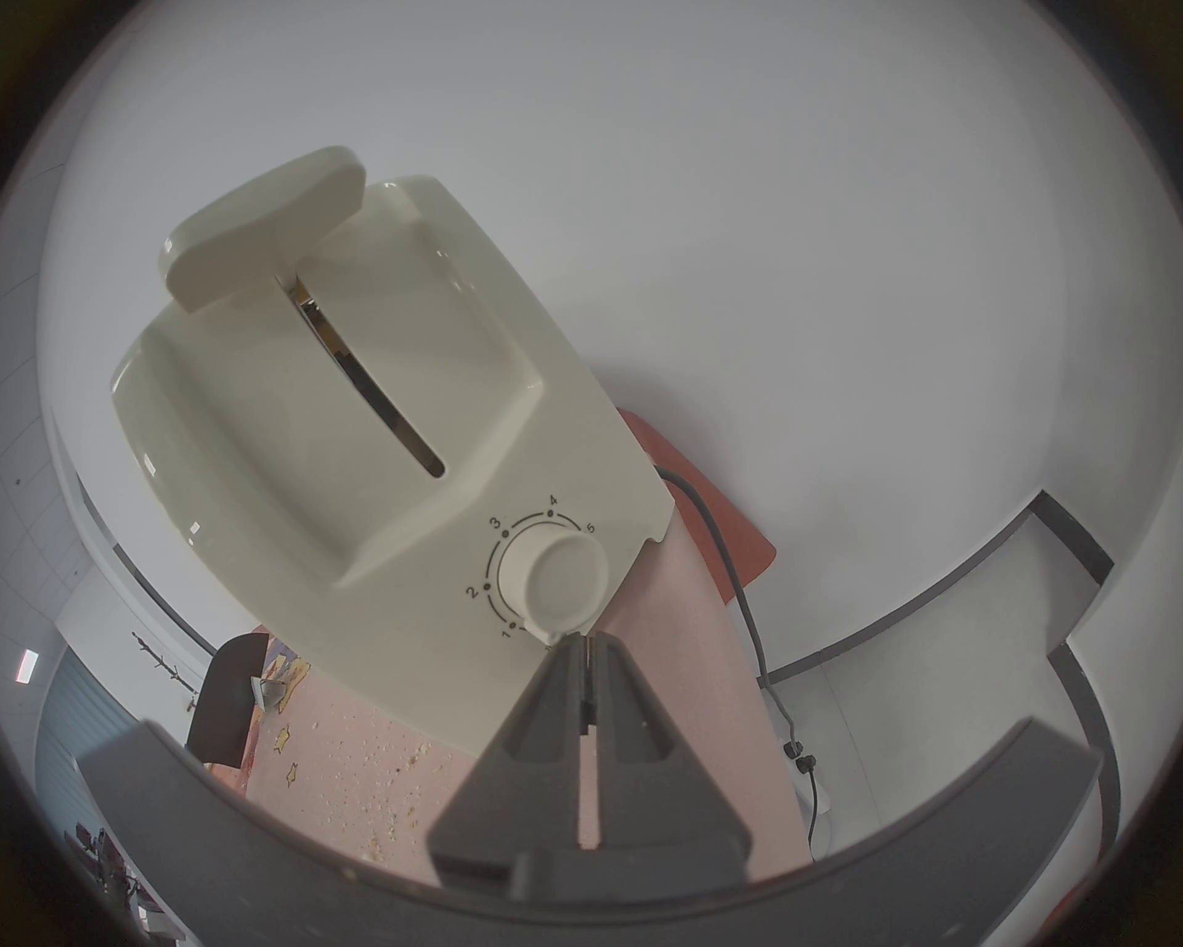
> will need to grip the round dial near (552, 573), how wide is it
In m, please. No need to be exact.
0.03m
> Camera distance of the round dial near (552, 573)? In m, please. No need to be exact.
0.08m
